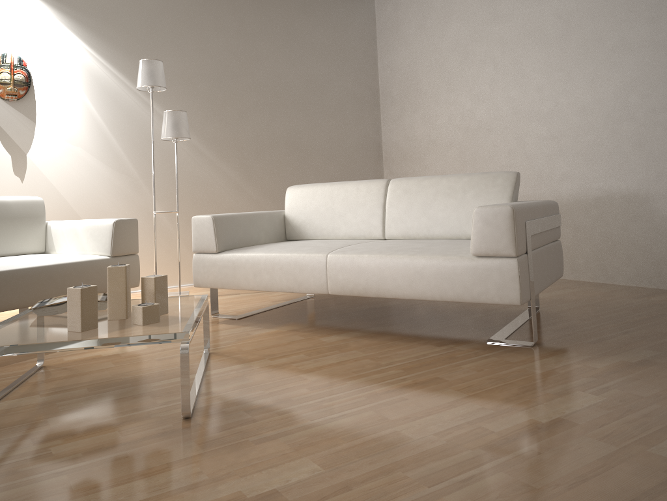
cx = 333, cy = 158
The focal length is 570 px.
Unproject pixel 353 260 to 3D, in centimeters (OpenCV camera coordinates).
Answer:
(9, 46, 260)

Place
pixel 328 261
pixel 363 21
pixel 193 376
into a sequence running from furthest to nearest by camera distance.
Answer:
pixel 363 21 → pixel 328 261 → pixel 193 376

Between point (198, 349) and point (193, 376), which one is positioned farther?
point (198, 349)

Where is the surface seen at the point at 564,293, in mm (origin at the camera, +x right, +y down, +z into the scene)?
(1401, 817, 3461)

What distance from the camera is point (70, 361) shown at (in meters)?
2.42

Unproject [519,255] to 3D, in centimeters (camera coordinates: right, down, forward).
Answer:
(73, 38, 225)

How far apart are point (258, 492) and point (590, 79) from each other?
3.48m

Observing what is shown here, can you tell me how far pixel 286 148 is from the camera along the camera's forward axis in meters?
5.17

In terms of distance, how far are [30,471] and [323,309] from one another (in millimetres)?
2040

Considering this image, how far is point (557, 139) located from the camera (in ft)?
13.4

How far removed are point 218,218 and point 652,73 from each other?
2.76 meters

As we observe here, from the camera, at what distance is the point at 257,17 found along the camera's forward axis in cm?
513

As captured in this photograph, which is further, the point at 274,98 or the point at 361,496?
the point at 274,98

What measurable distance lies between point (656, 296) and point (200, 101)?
3544 mm

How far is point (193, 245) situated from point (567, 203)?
257cm

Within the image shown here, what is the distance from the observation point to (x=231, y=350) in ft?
8.11

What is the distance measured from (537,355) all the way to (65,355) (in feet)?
6.53

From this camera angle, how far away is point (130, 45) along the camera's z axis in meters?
4.49

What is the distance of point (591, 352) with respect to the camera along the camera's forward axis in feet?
7.19

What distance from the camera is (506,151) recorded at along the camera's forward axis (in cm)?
446

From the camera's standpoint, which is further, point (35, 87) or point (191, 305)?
point (35, 87)

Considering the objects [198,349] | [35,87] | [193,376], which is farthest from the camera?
[35,87]

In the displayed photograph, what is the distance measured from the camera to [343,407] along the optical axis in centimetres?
173
